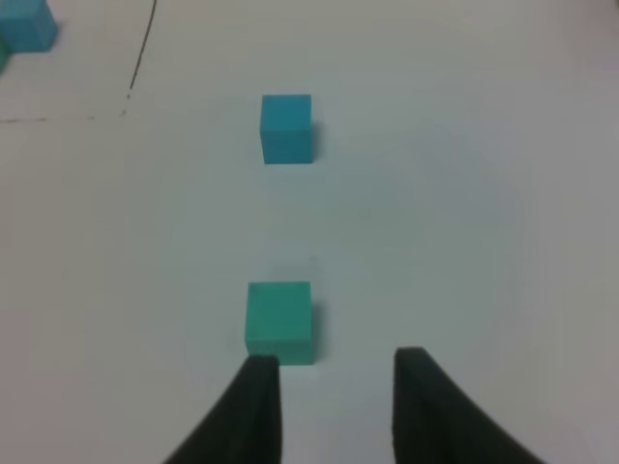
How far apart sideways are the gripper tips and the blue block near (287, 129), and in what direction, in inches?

left 0.7 in

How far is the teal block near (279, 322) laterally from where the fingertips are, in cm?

left 2.1 cm

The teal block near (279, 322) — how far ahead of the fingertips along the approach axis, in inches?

about 8.1 in

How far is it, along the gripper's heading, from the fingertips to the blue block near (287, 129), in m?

about 0.351 m

